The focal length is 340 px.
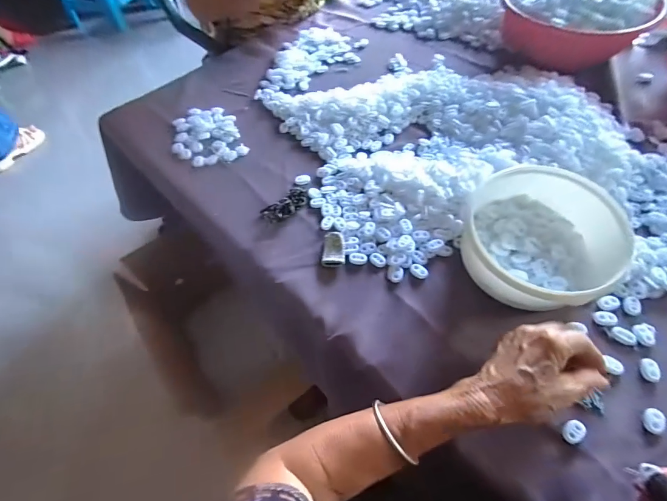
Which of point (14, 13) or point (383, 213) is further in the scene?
point (14, 13)

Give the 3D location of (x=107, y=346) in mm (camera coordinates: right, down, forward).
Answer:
(-903, 382, 1370)

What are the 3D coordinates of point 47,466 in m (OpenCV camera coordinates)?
(-0.989, 0.748, 1.189)

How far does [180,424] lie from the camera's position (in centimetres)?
141.2

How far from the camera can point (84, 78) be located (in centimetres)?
185.0

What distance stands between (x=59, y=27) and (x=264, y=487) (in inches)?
92.67

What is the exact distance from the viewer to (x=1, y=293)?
117.1 cm

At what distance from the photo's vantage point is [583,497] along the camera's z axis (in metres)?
0.298

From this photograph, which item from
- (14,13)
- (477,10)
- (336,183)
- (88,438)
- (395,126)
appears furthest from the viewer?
(14,13)

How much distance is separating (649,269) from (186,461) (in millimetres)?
1574

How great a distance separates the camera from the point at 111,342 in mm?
1378

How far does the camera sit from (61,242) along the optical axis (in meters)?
1.266

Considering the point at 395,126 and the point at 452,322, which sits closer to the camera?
the point at 452,322

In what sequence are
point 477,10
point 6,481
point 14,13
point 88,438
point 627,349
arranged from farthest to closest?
point 14,13
point 88,438
point 6,481
point 477,10
point 627,349

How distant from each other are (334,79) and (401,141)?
0.203 meters

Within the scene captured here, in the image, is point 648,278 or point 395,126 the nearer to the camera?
point 648,278

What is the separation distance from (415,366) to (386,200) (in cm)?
22.5

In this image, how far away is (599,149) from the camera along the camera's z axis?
1.516ft

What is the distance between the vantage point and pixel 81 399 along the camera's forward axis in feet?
4.286

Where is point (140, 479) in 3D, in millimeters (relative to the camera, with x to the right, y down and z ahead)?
(-729, 865, 1298)

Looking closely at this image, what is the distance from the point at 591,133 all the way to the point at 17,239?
1595mm

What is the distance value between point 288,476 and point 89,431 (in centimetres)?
142.7

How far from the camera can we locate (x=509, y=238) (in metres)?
0.405
